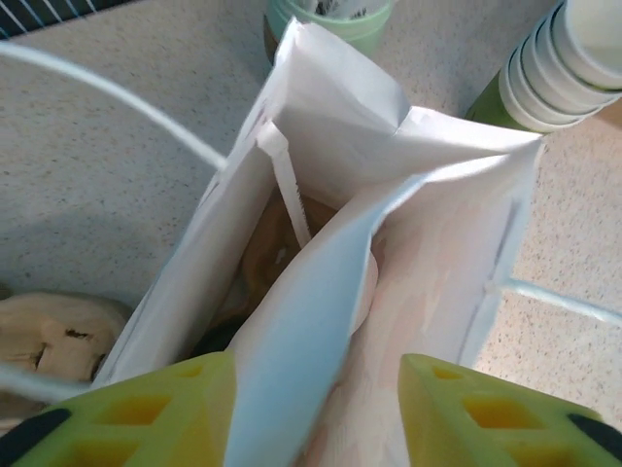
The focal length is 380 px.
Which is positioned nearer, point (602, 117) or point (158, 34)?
point (158, 34)

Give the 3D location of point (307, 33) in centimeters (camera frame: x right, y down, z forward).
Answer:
(-0.1, -7.4, 13.9)

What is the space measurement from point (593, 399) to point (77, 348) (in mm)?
503

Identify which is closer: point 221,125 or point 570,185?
point 221,125

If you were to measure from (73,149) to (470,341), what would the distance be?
1.344 feet

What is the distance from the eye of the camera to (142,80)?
0.405m

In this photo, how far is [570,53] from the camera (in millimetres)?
265

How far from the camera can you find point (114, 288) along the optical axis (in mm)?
364

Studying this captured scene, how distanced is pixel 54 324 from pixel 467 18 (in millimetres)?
552

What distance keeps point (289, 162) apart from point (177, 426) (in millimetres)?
153

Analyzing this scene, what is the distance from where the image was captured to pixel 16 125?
0.381 meters

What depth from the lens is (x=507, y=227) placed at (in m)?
0.142

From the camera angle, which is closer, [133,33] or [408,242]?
[408,242]

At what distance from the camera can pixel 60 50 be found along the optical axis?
40.1cm

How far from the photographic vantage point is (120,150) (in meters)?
0.389

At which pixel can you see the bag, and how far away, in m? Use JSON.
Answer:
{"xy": [340, 126], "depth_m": 0.172}

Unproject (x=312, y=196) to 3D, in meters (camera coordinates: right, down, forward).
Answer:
(0.001, -0.033, 0.335)

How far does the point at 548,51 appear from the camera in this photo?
27.9 cm

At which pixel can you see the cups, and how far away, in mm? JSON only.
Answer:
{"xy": [564, 68], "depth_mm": 275}
